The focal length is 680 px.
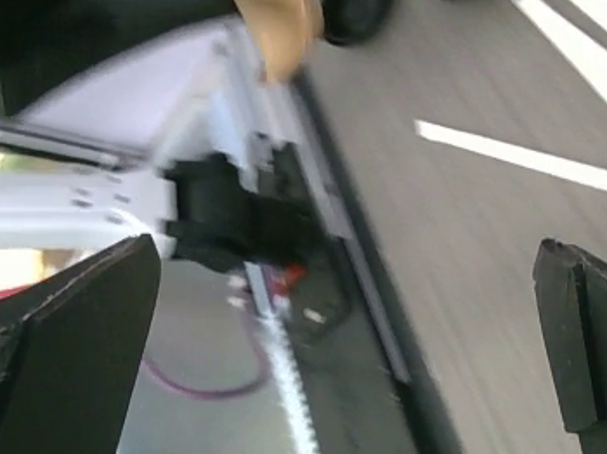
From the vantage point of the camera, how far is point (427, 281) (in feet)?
1.750

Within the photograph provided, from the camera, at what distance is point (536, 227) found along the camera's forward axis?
462mm

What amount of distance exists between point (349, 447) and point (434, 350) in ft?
0.390

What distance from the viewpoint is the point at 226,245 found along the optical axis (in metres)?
0.566

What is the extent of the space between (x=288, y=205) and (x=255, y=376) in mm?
177

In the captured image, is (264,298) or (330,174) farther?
(264,298)

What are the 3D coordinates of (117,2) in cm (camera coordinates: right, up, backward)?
(-7.6, 9.2, -27.7)

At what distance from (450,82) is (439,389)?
0.242 m

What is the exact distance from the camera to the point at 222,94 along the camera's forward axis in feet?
2.690

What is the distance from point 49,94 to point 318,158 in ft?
1.393

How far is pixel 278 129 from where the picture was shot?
0.718 m

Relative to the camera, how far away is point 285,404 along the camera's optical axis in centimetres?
64.4

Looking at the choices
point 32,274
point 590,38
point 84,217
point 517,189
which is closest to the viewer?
point 590,38

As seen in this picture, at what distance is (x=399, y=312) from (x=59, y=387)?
472mm

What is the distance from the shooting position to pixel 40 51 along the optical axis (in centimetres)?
24.9

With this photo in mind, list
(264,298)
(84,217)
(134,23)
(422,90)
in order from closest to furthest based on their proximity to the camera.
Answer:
(134,23)
(84,217)
(422,90)
(264,298)

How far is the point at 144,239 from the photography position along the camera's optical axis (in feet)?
0.482

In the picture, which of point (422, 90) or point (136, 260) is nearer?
point (136, 260)

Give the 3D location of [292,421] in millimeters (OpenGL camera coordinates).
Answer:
(-9, -175, -632)

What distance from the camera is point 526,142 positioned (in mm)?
476

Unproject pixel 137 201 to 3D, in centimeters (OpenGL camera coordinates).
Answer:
(-12.8, 2.1, -54.3)

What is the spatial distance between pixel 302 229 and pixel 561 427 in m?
0.291

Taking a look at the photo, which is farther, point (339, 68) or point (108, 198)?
point (339, 68)
